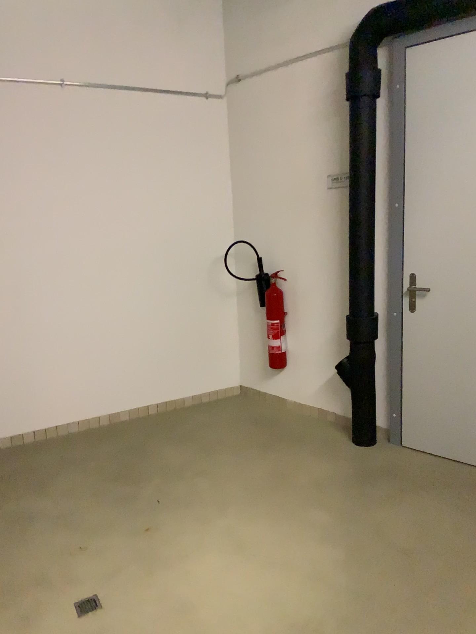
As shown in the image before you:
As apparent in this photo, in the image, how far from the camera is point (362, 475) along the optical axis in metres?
2.95

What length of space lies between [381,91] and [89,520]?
2.76m

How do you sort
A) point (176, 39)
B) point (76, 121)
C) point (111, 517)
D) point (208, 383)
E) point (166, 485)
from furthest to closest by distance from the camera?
point (208, 383), point (176, 39), point (76, 121), point (166, 485), point (111, 517)

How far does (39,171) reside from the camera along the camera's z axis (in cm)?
344

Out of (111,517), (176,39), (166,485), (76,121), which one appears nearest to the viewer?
(111,517)

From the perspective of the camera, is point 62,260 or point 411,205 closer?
point 411,205

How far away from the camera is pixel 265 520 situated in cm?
258

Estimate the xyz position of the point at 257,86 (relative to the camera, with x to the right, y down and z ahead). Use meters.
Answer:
(0.15, -1.60, 3.77)

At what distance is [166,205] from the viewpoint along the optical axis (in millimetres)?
3906

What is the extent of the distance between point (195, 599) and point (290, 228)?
2.47 metres

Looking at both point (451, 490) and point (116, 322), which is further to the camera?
point (116, 322)

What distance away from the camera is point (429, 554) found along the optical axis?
2256 mm

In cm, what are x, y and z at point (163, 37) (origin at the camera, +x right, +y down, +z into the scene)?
(-52, -193, 372)

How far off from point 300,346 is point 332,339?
277 mm

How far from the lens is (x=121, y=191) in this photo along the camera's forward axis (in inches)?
147

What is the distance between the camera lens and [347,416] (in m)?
3.66

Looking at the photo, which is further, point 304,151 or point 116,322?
point 116,322

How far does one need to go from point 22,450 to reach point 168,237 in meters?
1.79

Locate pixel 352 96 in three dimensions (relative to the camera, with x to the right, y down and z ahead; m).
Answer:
(0.65, -1.21, 2.99)

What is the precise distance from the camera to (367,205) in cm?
301

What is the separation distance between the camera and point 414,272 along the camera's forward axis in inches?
120

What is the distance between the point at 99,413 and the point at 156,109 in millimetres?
2247

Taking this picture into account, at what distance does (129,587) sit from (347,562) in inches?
36.1
